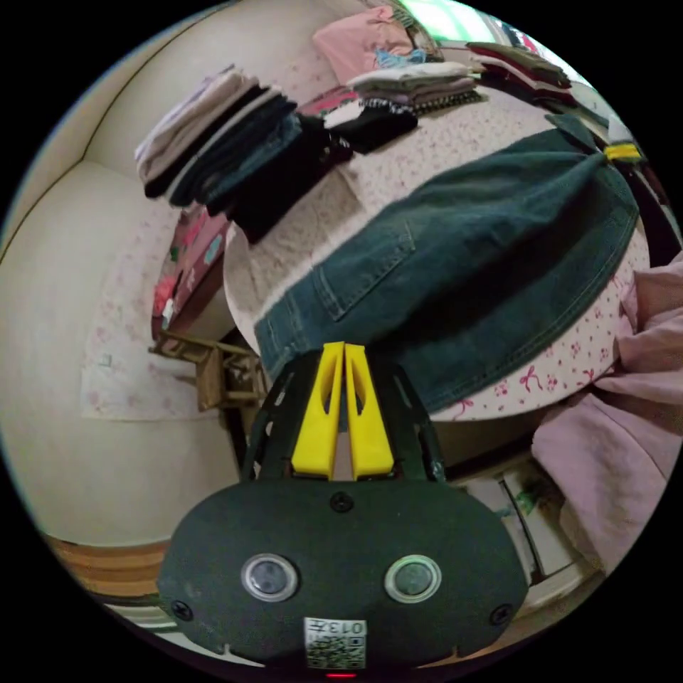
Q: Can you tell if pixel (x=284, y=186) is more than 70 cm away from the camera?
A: no
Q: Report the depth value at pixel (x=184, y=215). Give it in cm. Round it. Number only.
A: 178
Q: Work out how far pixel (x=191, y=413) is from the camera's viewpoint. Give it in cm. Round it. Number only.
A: 124
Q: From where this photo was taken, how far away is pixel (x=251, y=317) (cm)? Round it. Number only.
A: 43
